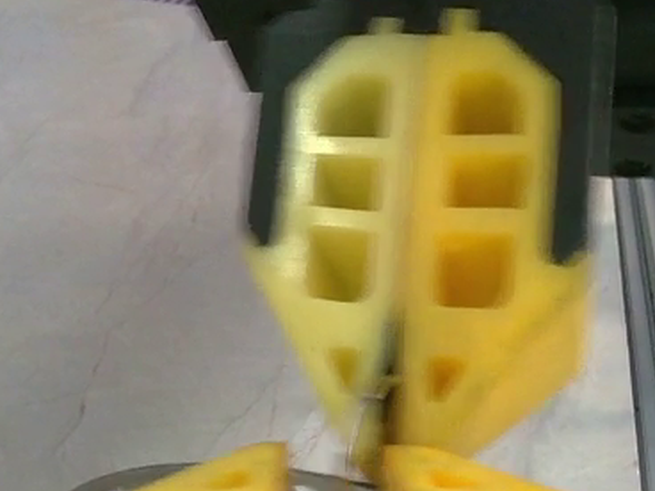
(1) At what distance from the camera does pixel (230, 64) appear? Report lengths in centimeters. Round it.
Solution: about 57 centimeters
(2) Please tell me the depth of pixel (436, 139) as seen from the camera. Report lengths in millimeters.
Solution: about 98 millimeters
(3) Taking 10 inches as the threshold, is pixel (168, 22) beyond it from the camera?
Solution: yes
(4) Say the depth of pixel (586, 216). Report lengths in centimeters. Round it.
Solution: about 9 centimeters
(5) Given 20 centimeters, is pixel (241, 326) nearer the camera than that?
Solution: no
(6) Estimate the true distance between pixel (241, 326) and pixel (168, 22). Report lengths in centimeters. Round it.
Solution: about 39 centimeters
